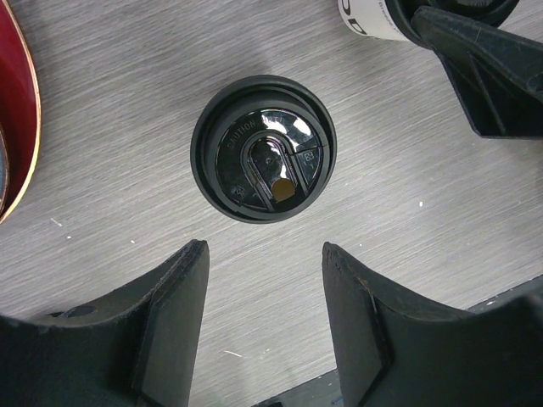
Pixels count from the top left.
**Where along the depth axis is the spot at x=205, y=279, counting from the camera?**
About 14.3 centimetres

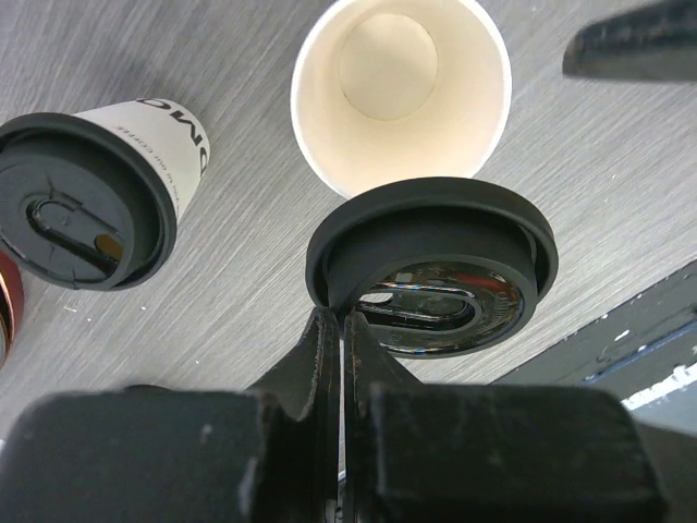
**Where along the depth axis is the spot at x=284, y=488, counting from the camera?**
About 4.3 centimetres

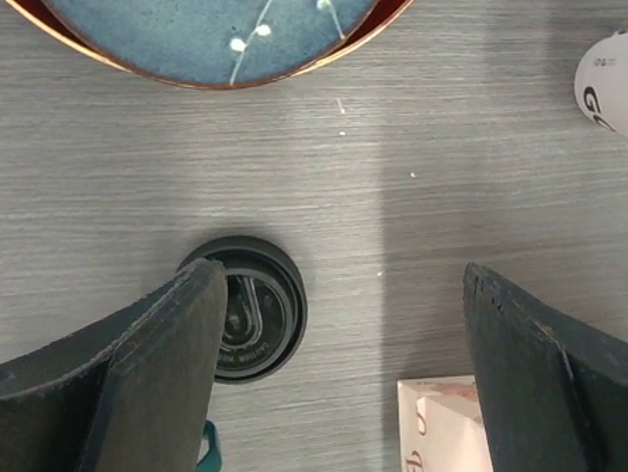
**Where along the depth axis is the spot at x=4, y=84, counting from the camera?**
About 32.6 centimetres

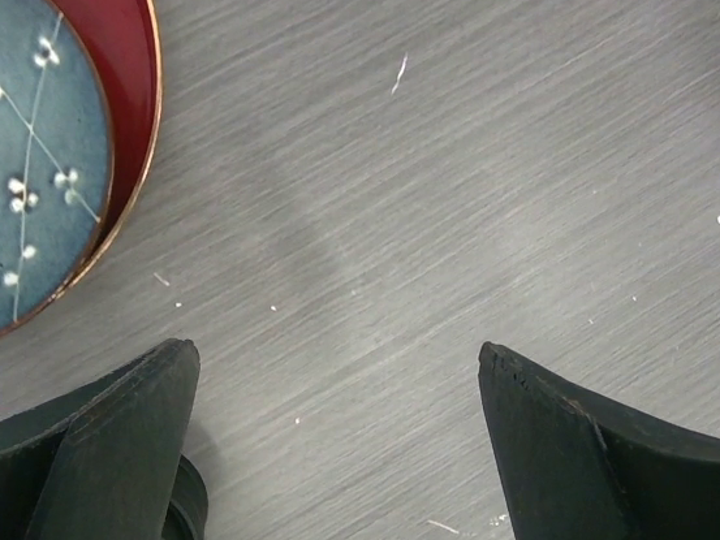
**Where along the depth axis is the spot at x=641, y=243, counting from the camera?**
About 34.5 centimetres

